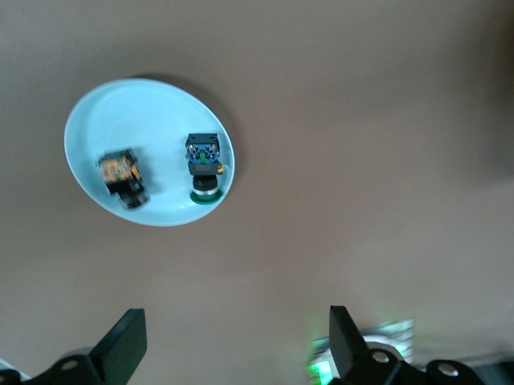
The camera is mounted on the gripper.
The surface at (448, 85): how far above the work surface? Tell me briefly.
It's 0.0 centimeters up.
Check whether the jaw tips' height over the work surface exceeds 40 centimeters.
no
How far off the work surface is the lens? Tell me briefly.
It's 33.5 centimeters up.
